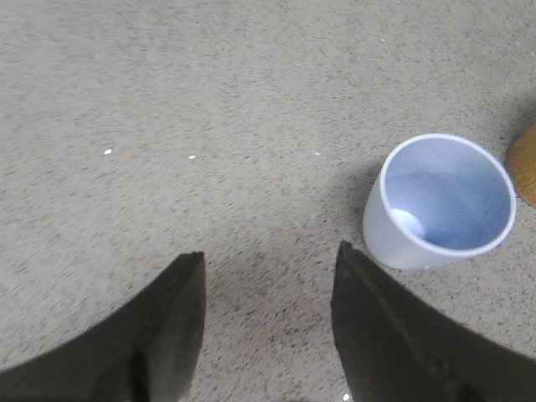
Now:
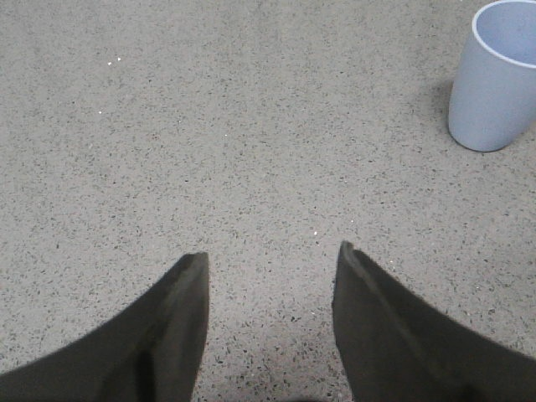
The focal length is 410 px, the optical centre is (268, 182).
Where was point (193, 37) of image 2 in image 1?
[63, 107]
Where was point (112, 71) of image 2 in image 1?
out of view
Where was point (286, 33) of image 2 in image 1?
[181, 98]
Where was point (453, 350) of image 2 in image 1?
on the gripper
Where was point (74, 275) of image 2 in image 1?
out of view
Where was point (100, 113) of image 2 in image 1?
out of view
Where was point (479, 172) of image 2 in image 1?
hidden
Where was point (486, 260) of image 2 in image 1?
out of view
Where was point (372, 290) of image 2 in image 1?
on the gripper
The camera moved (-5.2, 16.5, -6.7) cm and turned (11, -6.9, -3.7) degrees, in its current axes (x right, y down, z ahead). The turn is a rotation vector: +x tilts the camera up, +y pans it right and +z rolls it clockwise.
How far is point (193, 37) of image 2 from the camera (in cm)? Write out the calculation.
Match in image 1: (63, 107)
Lens distortion: small
With the camera's turn undone = (63, 107) rotated by (-11, 6.9, 3.7) degrees = (127, 178)
Shift in y = 178 - 37 = 141 px
Pixels from centre = 178 - 182 = -4 px
Depth = (focal length * move down - pixels from centre * move ahead) / shift = (410 * 16.5 - (-4) * (-6.7)) / 141 = (6765 - 26.8) / 141 = 6738.2 / 141 = 47.8 cm
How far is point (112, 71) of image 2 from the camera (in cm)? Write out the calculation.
Match in image 1: out of view, so can't triangulate
Depth ~ 45.4 cm
